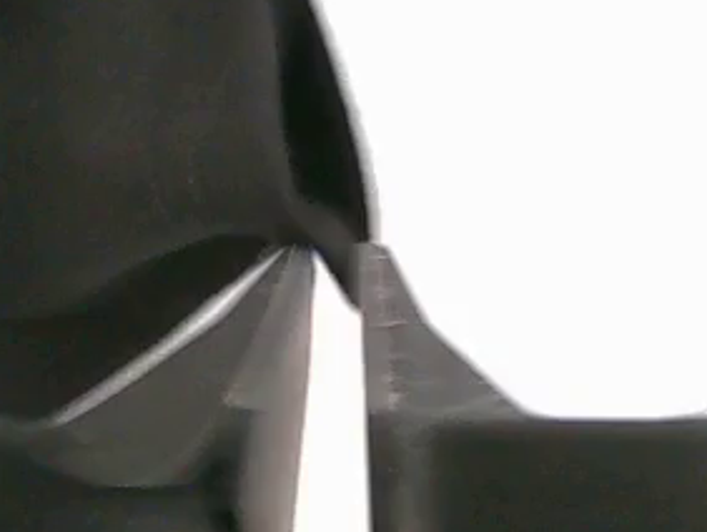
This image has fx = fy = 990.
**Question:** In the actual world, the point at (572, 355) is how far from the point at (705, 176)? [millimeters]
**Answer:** 112

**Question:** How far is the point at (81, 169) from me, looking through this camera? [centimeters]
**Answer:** 22.2

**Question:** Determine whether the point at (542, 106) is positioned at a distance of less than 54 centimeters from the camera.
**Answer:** yes

